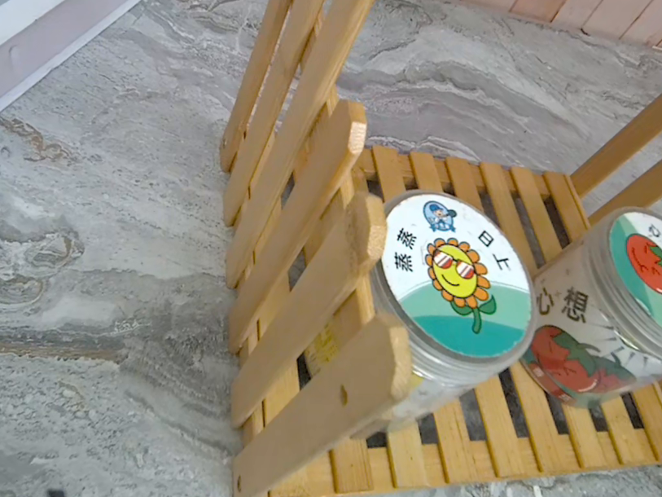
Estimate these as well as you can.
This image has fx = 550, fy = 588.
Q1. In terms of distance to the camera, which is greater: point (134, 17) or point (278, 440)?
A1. Between point (134, 17) and point (278, 440), the more distant from the lens is point (134, 17).

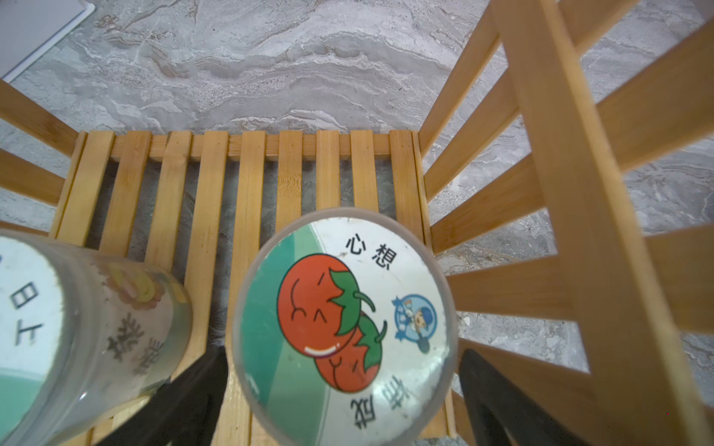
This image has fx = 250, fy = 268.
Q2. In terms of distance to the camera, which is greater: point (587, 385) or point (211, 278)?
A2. Between point (587, 385) and point (211, 278), the more distant from the lens is point (211, 278).

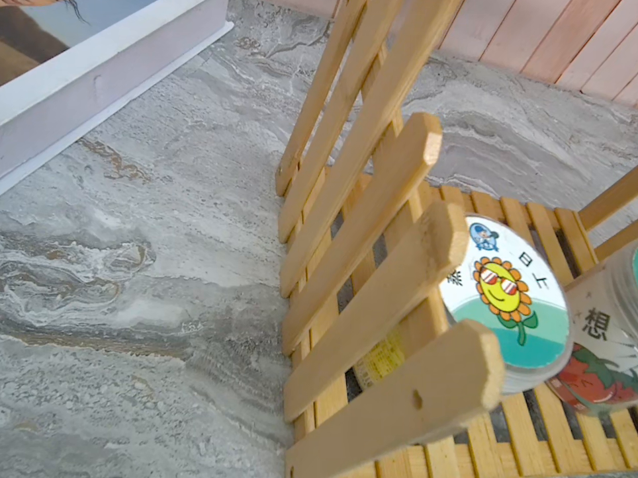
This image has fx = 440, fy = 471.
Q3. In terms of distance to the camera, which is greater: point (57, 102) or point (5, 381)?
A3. Between point (57, 102) and point (5, 381), the more distant from the lens is point (57, 102).

